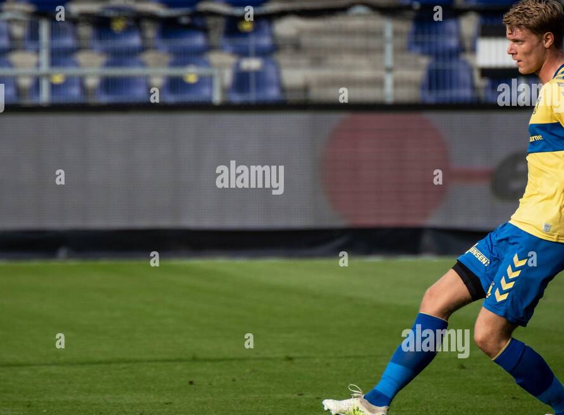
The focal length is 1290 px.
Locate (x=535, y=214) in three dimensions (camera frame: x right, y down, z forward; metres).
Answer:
(1.31, 0.04, 6.71)

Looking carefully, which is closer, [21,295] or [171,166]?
[21,295]

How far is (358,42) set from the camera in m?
18.4

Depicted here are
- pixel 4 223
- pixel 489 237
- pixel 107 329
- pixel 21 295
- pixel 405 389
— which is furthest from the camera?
pixel 4 223

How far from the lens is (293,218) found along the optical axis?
17.6m

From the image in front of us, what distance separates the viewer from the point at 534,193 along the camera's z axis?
6.79m

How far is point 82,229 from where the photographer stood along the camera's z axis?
17579 millimetres

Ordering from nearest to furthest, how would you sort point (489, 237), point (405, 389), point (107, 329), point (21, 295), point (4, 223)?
1. point (489, 237)
2. point (405, 389)
3. point (107, 329)
4. point (21, 295)
5. point (4, 223)

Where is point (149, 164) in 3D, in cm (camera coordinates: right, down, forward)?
(-180, -59, 1752)

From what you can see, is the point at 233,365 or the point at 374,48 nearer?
the point at 233,365

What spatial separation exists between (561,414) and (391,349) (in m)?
3.58

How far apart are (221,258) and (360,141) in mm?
2487

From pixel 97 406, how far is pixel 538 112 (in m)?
3.41

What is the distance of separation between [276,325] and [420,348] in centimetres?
518

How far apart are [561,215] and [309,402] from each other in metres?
2.44

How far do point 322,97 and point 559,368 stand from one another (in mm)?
9964

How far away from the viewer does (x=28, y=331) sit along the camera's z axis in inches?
458

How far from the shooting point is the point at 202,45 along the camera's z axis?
18.4m

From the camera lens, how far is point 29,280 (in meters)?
15.5

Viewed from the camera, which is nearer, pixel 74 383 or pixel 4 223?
pixel 74 383

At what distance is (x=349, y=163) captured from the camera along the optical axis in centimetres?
1756

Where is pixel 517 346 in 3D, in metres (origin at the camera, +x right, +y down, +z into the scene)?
(1.24, 0.73, 6.85)

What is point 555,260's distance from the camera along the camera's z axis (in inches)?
263
